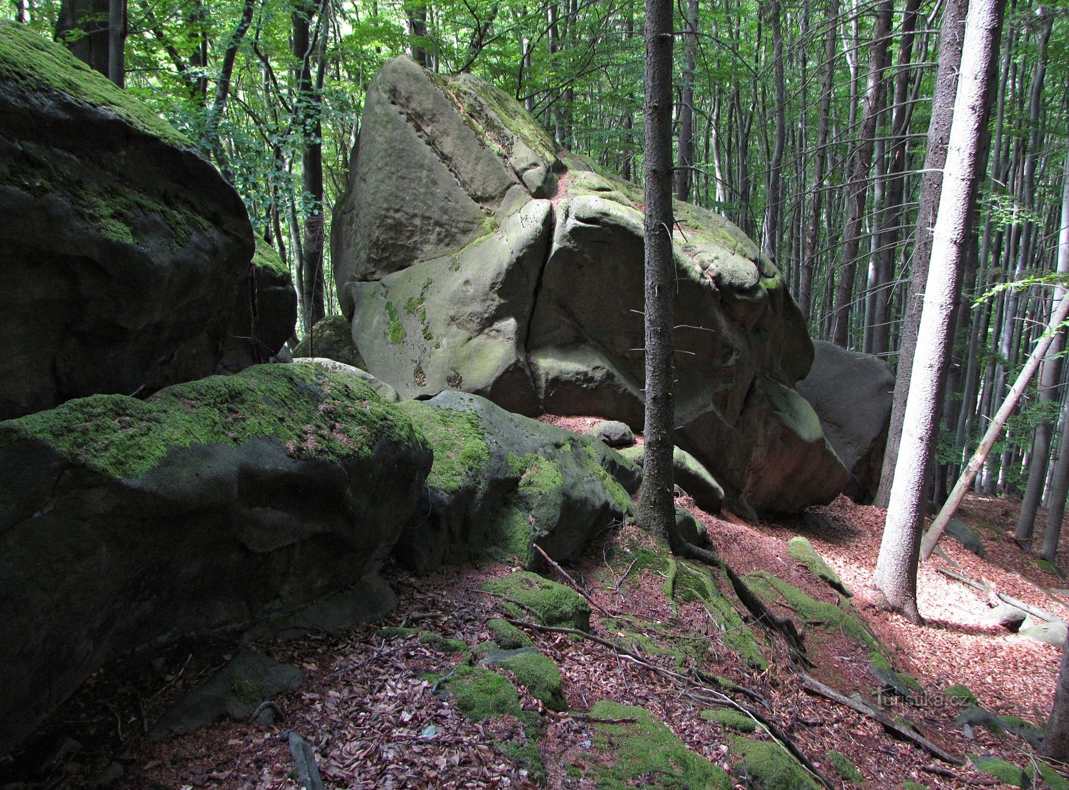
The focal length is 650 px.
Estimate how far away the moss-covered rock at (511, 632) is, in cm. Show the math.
Edges: (489, 619), (531, 646)
Actual span: about 32.7 cm
Apparent span = sqrt((531 - 489)^2 + (646 - 619)^2) = 50 px
Distance = focal length * actual span / apparent span = 650 * 32.7 / 50 = 425.1 cm
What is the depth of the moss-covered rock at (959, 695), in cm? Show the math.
Edges: (946, 688), (978, 704)
Actual span: about 37.8 cm
Apparent span = sqrt((978 - 946)^2 + (704 - 688)^2) = 36 px
Distance = focal length * actual span / apparent span = 650 * 37.8 / 36 = 682.5 cm
